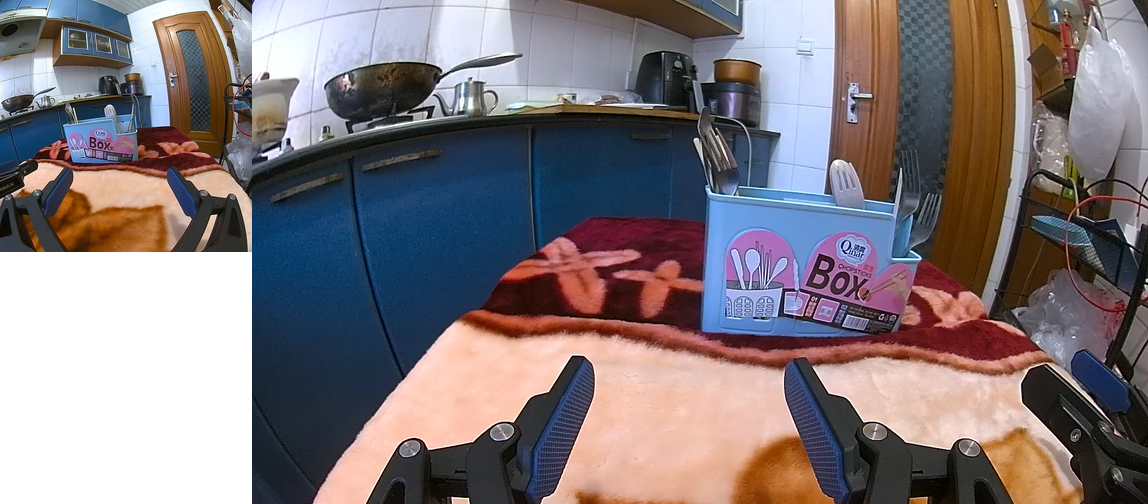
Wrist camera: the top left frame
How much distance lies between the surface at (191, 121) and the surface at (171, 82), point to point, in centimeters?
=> approximately 53.5 cm
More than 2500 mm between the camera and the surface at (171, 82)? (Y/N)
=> N
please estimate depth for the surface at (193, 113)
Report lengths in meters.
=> approximately 1.252 m
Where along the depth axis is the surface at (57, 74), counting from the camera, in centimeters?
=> approximately 113.6 cm
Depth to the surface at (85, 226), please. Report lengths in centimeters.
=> approximately 10.4 cm
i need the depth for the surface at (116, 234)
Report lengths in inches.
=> approximately 3.7 in
